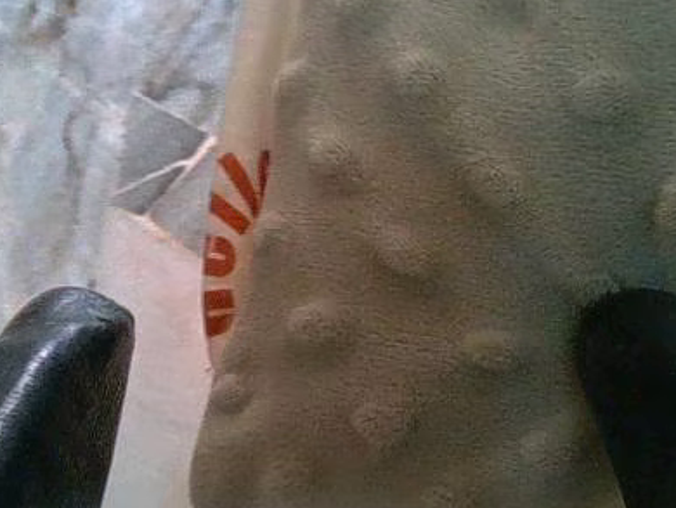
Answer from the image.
Operator: From the camera, how far is pixel column 335, row 477? I need it in m. No need to be exact.
Robot: 0.10
Operator: From the camera, how far is pixel column 468, row 39? I need it in m. No need to be exact.
Robot: 0.10
Operator: From the camera, how far is pixel column 325, row 333? I need it in m. No need to be exact.
Robot: 0.10
Operator: From the camera, how far is pixel column 59, row 245? I need it in m. No need to be exact.
Robot: 0.61
Operator: From the camera, how far is pixel column 377, row 316? I need it in m. No need to be exact.
Robot: 0.10
